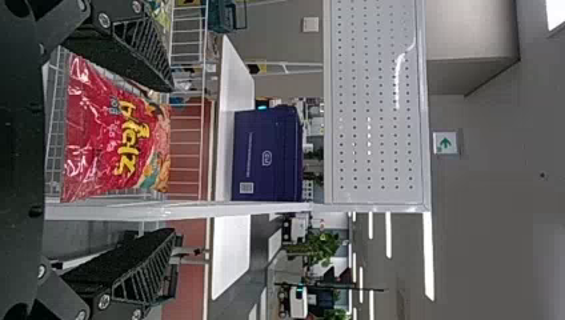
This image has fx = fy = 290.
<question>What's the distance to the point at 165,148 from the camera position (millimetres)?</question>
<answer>526</answer>
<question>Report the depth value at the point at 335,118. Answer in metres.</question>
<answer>0.553</answer>
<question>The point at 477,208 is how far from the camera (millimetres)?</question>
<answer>2631</answer>
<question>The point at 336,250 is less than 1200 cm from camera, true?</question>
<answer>Yes</answer>
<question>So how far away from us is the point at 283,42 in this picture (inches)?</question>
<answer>93.6</answer>
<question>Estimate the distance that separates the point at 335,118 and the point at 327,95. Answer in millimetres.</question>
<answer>47</answer>
